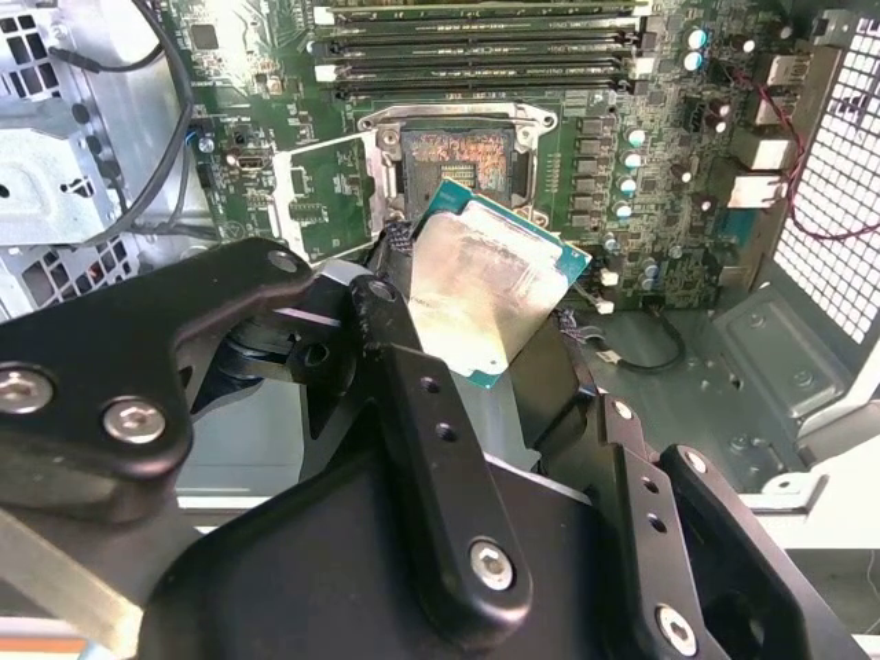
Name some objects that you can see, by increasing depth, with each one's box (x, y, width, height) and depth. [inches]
red cable: [733, 72, 147, 170]; 10.3 in
black cable: [48, 43, 116, 31]; 10.6 in
green computer motherboard: [164, 0, 629, 308]; 11.0 in
black cable: [598, 308, 88, 66]; 12.6 in
black cable: [128, 144, 91, 97]; 13.2 in

